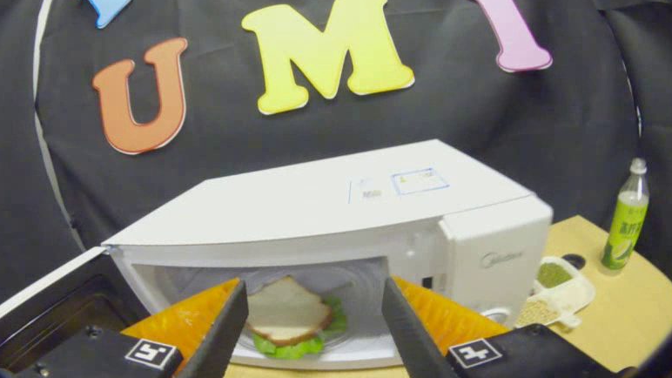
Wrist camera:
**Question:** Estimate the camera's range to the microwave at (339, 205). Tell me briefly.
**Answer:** Roughly 0.265 meters from the viewpoint.

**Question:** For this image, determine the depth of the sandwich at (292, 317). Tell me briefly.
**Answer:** About 0.338 meters from the camera.

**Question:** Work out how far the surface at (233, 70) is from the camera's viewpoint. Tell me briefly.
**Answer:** Roughly 0.544 meters from the viewpoint.

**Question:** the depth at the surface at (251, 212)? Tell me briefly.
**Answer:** That's 0.292 meters.

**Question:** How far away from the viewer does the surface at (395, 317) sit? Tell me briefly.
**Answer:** Estimated at 0.124 meters.

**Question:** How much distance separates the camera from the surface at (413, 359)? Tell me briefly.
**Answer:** 0.093 meters or so.

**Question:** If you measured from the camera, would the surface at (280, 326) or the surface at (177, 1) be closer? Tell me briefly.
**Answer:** It looks like the surface at (280, 326) is nearer.

